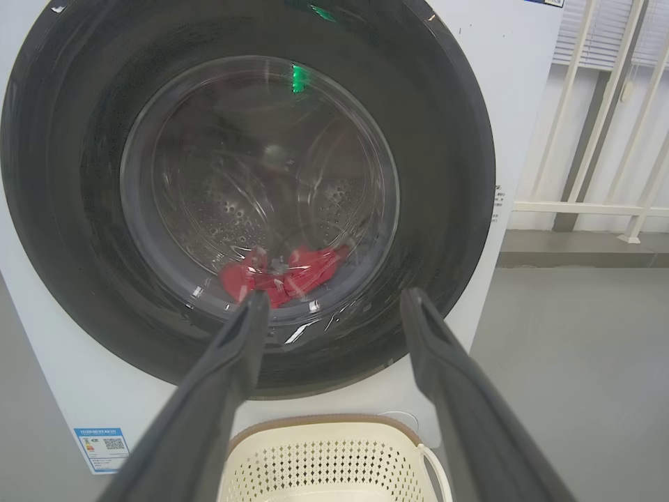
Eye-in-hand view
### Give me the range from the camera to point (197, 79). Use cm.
31.1 centimeters

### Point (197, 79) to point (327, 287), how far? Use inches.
11.4 inches

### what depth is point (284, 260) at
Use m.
0.479 meters

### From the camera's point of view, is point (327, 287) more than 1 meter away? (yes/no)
No

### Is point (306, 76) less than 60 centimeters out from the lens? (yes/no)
Yes

